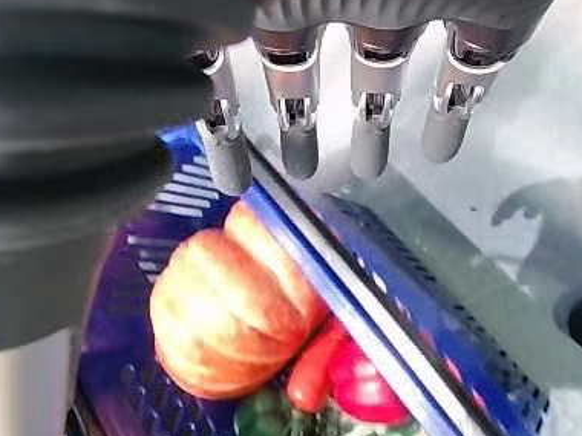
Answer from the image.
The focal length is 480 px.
Prompt: Is the spot at pixel (299, 201) further away from the camera than the spot at pixel (140, 358)? (Y/N)
Response: N

Prompt: How far back from the lens is the spot at pixel (330, 421)?
Response: 46.1 centimeters

Prompt: Find the depth of the spot at pixel (449, 259).
Response: 63.7 centimeters

Prompt: Need depth of the spot at pixel (166, 274) from the camera.
Response: 42.1 centimeters

